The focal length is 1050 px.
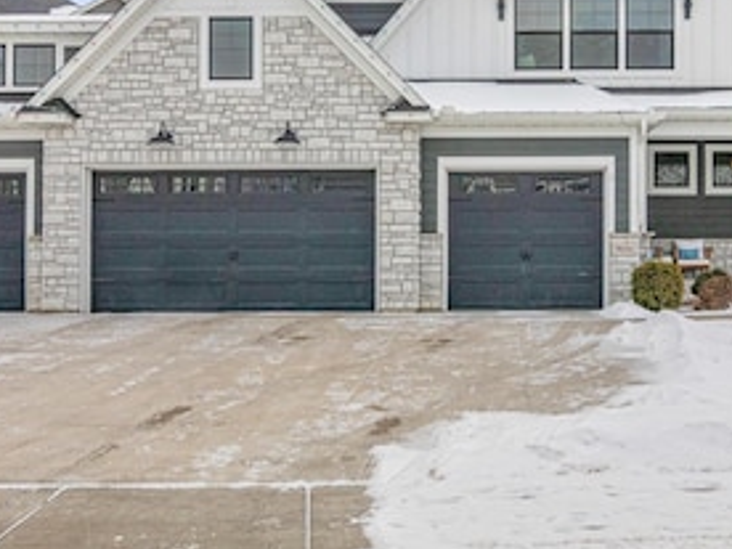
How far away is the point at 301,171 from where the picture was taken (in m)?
17.6

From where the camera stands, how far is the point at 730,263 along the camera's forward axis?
63.6 feet

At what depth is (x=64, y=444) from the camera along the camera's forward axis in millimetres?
8352

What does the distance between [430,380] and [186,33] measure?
9.20 m

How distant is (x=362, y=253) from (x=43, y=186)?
553 centimetres

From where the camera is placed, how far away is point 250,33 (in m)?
17.5

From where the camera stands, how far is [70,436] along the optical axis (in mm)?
8633

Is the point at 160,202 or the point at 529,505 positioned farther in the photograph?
the point at 160,202

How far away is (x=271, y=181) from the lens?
1773 centimetres

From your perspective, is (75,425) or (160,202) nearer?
(75,425)

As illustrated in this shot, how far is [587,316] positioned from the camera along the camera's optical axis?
1615cm

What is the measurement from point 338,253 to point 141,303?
11.3ft

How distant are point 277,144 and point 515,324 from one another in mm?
5117

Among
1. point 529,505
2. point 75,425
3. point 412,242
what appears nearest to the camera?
point 529,505

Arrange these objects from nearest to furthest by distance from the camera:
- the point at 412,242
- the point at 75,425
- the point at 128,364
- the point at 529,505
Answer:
the point at 529,505 < the point at 75,425 < the point at 128,364 < the point at 412,242

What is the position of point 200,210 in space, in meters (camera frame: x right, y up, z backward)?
(-2.79, 1.09, -17.78)

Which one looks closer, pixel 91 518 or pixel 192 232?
pixel 91 518

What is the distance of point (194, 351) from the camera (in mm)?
13162

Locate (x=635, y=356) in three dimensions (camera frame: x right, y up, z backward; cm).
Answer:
(299, -90, -1171)

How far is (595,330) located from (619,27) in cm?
737

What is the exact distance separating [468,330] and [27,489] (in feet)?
28.0

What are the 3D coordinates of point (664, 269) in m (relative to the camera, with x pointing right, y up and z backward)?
(4.68, 0.09, -16.46)

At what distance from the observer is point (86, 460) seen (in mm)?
7823
